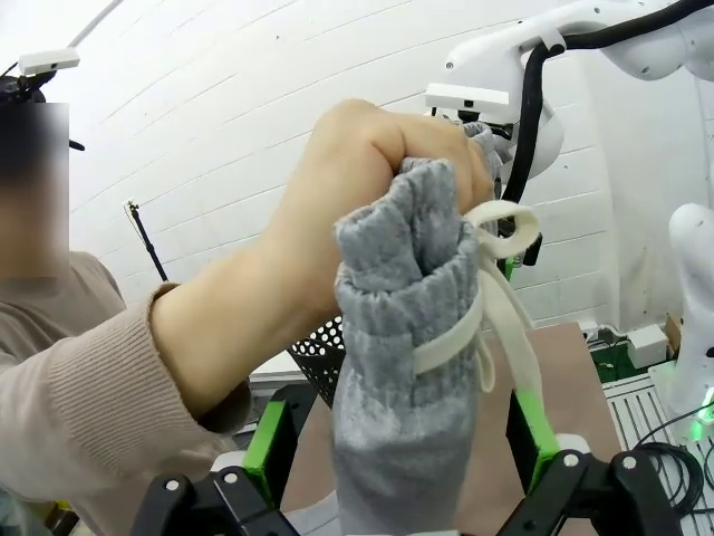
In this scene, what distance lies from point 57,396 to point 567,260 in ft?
5.928

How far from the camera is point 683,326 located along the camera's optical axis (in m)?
0.558

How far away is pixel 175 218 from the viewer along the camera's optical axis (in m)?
2.047

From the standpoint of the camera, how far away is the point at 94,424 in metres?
0.167

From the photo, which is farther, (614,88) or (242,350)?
(614,88)

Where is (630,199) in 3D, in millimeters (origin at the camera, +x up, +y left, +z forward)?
(306, -1140, 1388)

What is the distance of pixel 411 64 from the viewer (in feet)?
4.836

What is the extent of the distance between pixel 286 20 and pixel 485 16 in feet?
2.739

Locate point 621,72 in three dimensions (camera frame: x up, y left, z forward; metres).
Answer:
(0.783, -1.034, 1.189)

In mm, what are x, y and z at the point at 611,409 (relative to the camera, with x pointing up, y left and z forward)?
(-283, -530, 687)

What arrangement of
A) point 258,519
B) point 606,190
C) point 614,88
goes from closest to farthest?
point 258,519
point 614,88
point 606,190

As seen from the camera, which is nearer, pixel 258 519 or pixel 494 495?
pixel 258 519

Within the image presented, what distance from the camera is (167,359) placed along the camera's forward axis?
0.171m

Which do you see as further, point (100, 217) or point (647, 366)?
point (100, 217)

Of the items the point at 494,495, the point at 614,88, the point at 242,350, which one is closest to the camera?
the point at 242,350

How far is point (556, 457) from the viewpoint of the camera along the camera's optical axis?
0.090 metres

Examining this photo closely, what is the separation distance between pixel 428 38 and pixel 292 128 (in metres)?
0.707

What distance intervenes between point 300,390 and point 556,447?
1.414 meters

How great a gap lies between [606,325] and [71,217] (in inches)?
126.69

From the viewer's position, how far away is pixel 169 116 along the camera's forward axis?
5.867ft

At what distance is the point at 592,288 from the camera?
1.614 metres

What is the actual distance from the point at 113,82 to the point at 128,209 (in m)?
0.790

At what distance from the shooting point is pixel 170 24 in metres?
1.559
